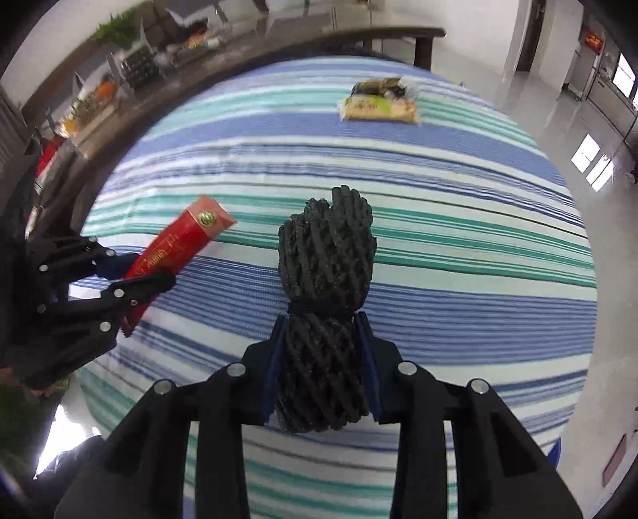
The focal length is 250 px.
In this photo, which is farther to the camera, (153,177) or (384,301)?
(153,177)

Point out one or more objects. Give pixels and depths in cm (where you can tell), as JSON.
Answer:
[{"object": "red wrapper", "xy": [179, 239], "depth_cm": 15.6}, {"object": "yellow packet", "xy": [379, 108], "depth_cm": 22.6}, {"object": "black foam net sleeve", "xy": [325, 275]}]

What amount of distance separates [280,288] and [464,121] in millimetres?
300

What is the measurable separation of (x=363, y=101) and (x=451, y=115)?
0.403 ft

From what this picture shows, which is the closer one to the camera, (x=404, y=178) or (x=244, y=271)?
(x=244, y=271)

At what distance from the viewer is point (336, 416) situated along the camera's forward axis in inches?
3.46

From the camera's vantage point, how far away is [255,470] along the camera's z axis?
0.381 ft

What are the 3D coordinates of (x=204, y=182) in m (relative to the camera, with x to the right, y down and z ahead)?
(-0.118, -0.085, 0.223)

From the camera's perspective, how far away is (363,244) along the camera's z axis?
4.46 inches

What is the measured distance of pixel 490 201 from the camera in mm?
183

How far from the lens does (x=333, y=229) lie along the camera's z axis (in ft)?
0.375

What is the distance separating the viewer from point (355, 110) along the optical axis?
0.231 m

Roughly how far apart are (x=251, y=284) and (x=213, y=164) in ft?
0.498

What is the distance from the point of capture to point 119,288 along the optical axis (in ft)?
0.402

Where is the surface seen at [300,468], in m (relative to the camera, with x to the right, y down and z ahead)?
(-0.012, 0.129, 0.116)

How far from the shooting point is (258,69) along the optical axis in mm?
349

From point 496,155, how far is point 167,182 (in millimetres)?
383
